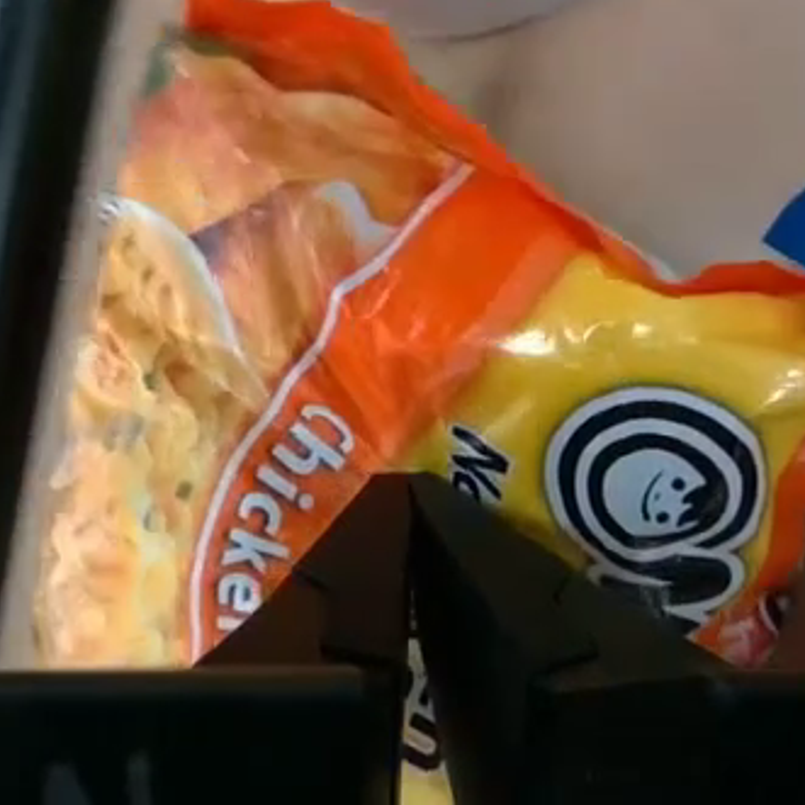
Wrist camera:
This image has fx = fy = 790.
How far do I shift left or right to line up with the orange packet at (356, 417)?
8 millimeters left
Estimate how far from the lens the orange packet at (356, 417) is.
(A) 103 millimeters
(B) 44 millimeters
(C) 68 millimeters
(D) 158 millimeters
(A)
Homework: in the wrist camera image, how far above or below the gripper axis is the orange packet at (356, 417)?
15 millimeters up
